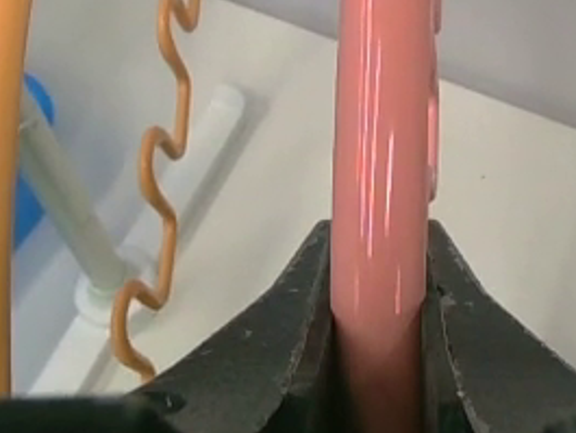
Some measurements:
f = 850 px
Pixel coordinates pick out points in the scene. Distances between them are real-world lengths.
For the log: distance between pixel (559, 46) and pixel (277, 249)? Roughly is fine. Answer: About 26 cm
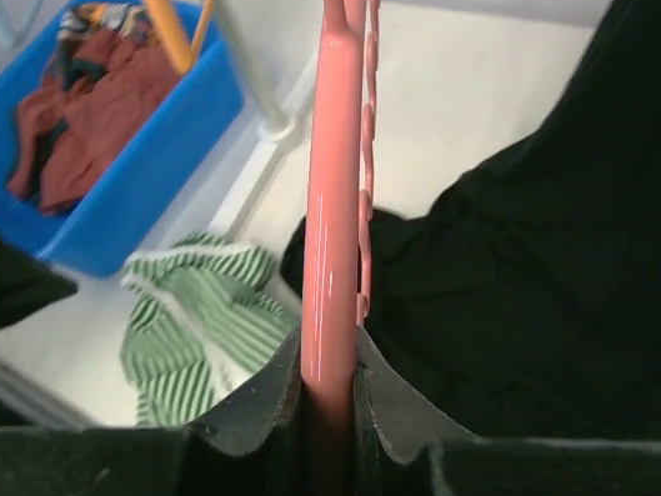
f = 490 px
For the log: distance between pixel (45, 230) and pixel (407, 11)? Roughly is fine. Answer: About 61 cm
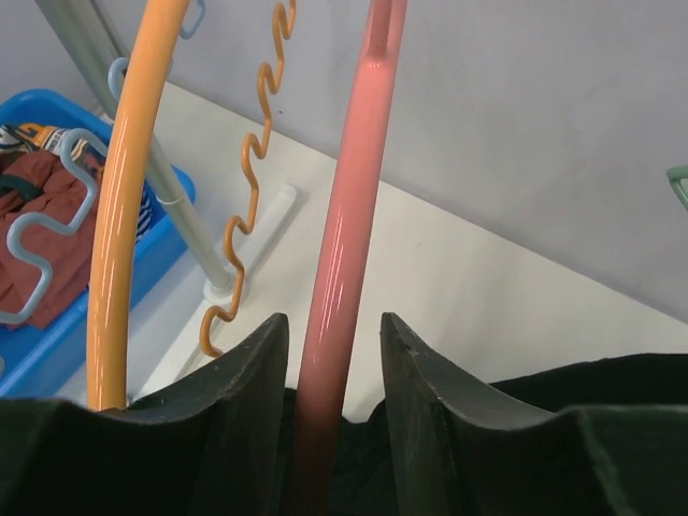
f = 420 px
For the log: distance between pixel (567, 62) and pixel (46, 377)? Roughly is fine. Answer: About 64 cm
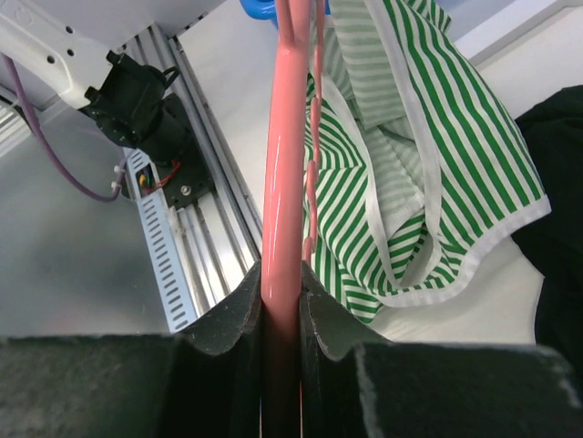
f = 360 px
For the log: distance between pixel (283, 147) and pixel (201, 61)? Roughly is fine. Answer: About 54 cm
